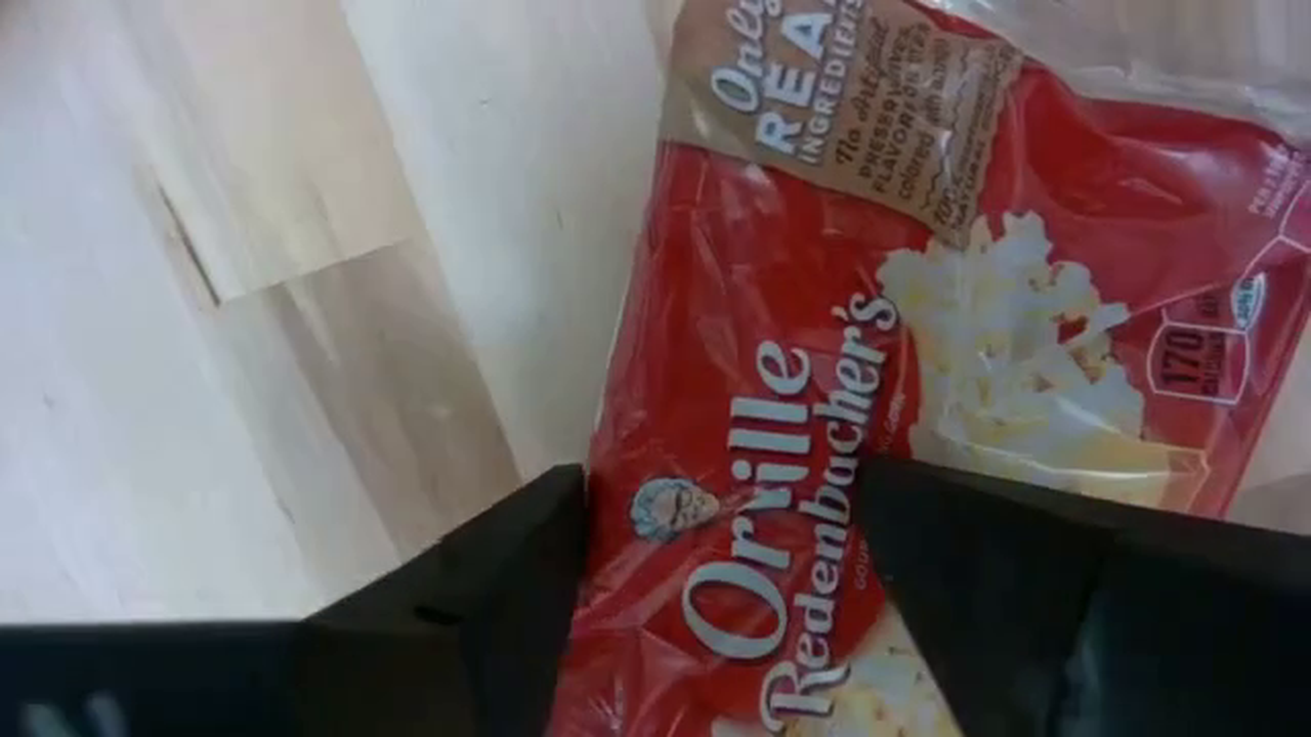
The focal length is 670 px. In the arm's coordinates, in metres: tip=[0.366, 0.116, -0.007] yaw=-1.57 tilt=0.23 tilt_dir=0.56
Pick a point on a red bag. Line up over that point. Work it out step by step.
Red bag: at (861, 410)
Going straight down, the gripper lands at: (722, 490)
Gap right in the picture ≈ 0.020 m
Gap up in the picture ≈ 0.015 m
Picture right, in the arm's axes = (cos(yaw), sin(yaw)) = (cos(-1.57), sin(-1.57)) = (0.001, -1.000)
Picture up, in the arm's axes = (-sin(yaw), cos(yaw)) = (1.000, 0.001)
Move = gap right × picture right + gap up × picture up = 0.020 × (0.001, -1.000) + 0.015 × (1.000, 0.001) = (0.015, -0.020) m
Target = tip + move = (0.366, 0.116) + (0.015, -0.020) = (0.381, 0.096) m
Distance to move = √(0.015² + (-0.020)²) = 0.025 m
Already lined up (within 0.02 m)? 0.025 ≥ 0.02, so no
